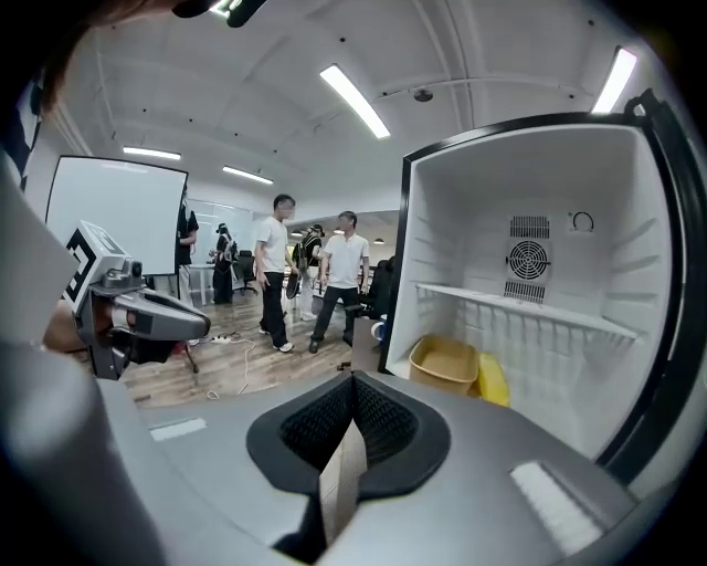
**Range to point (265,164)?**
355.3 cm

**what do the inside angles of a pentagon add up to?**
the interior angles of a pentagon add up to 540 degrees.

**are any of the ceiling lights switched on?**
yes, they're on

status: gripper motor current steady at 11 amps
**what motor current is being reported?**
11 amps

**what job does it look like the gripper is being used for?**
it looks like someone is using the gripper to put things into or take things out of an open fridge.

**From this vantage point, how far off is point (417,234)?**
30.0 cm

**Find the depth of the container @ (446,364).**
32.1 cm

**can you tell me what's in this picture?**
a fisheye view from a gripper shows an open, mostly empty fridge-like cabinet on the right and several people standing around a bright room with a wood-look floor on the left.

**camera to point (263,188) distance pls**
403.1 cm

